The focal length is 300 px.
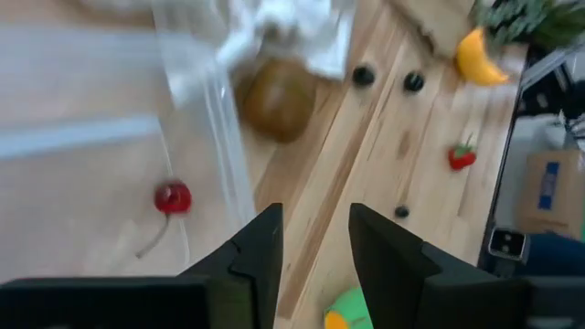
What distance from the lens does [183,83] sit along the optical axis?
0.193 metres

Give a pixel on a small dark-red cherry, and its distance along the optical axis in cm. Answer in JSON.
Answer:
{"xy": [172, 197], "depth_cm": 20.1}

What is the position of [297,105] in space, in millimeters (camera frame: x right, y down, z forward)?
(2, -45, 216)

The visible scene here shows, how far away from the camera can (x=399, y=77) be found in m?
0.361

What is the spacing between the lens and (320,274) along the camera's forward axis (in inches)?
11.28

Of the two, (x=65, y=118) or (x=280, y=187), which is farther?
(x=280, y=187)

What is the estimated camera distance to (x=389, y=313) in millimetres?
73

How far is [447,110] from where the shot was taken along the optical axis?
42.3 centimetres

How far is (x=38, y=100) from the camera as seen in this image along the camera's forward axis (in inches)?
6.66

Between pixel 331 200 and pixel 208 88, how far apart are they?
0.520 ft

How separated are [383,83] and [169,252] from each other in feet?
0.924

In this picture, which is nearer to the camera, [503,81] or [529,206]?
[503,81]

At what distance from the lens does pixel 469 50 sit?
410 mm

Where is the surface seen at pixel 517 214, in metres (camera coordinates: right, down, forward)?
(2.281, 0.482, 2.992)

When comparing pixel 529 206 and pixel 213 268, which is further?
pixel 529 206

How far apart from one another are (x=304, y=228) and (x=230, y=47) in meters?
0.167

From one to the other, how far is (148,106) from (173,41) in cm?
4.7

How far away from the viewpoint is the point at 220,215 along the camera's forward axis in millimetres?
230
